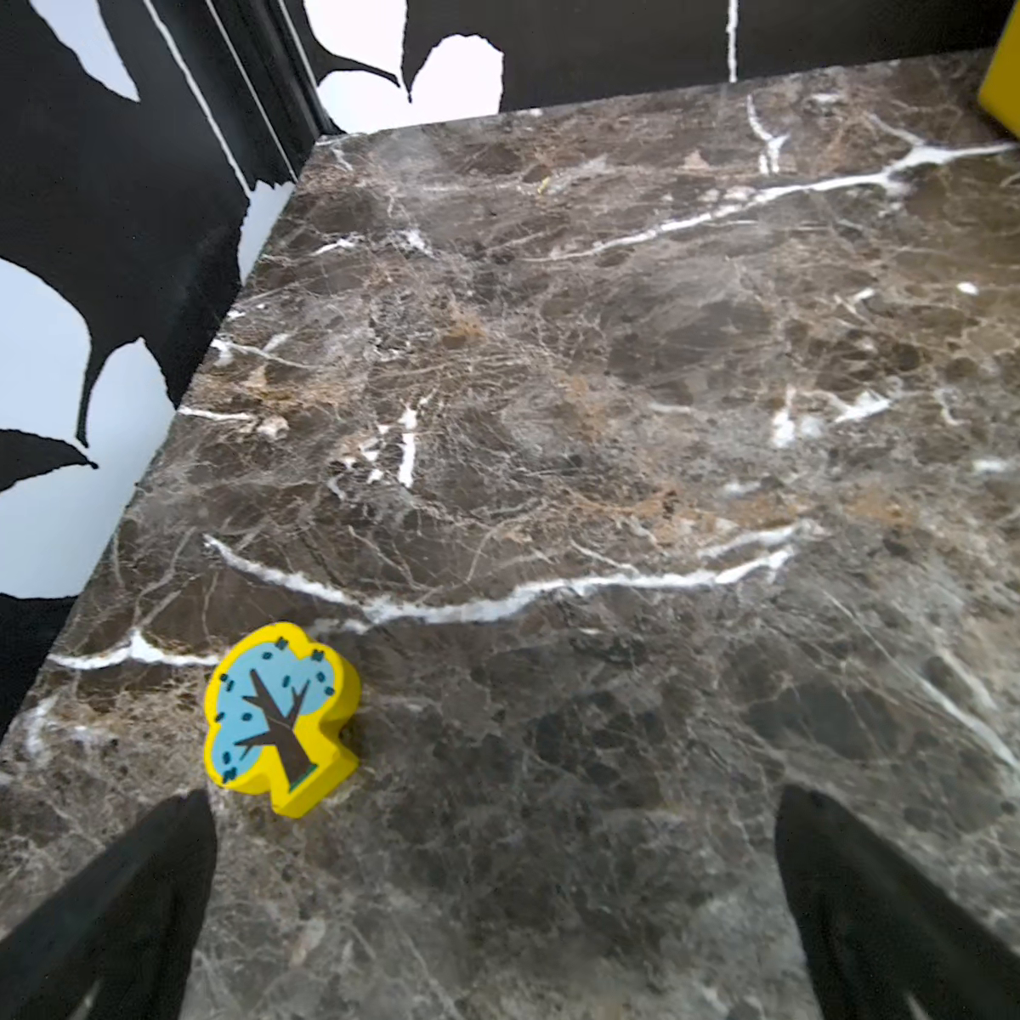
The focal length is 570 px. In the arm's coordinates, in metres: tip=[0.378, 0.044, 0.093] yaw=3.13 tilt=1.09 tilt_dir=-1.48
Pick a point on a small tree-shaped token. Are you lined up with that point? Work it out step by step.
Small tree-shaped token: at (284, 688)
Going straight down, the gripper lands at: (551, 859)
Offset right in the picture: about -0.083 m
Offset up in the picture: about 0.045 m
Picture right, in the arm's axes = (cos(yaw), sin(yaw)) = (cos(3.13), sin(3.13)) = (-1.000, 0.012)
Picture up, in the arm's axes = (-sin(yaw), cos(yaw)) = (-0.012, -1.000)
Move = offset right * picture right + offset up * picture up = -0.083 * (-1.000, 0.012) + 0.045 * (-0.012, -1.000) = (0.082, -0.046) m
Goal = tip + move = (0.378, 0.044) + (0.082, -0.046) = (0.460, -0.002) m
Distance to move = sqrt(0.082^2 + (-0.046)^2) = 0.094 m
Lined up (within 0.02 m)? 0.094 >= 0.02, so no
